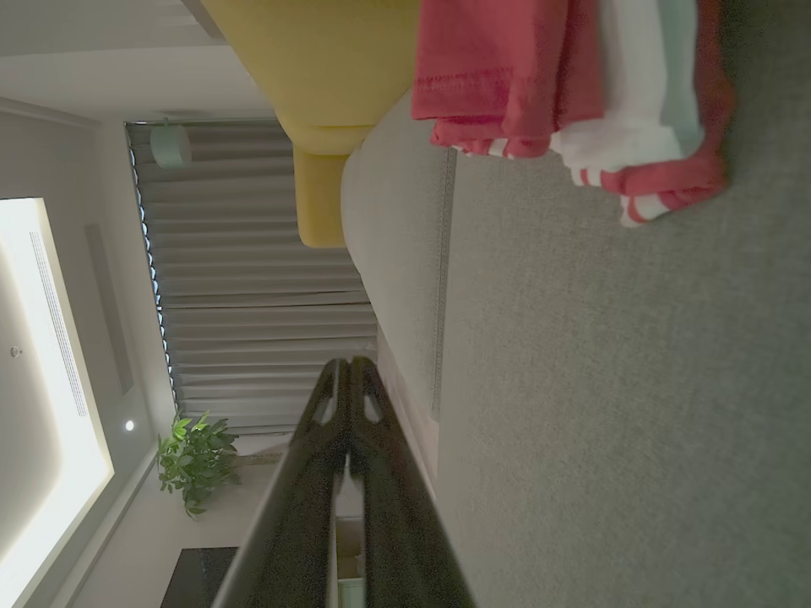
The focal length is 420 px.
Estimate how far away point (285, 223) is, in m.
2.761
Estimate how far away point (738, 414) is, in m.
0.195
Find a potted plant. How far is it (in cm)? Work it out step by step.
Position in the image: (196, 453)
Edges: (158, 471), (233, 460)
Span in the image = √((233 − 158)² + (471 − 460)²) = 76 px
Actual span ≈ 54.6 cm
Depth = focal length × actual span ÷ span in the image = 420 × 54.6 ÷ 76 = 301.7 cm
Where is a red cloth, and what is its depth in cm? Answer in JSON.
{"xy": [508, 83], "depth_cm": 22.6}
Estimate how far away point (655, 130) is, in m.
0.206
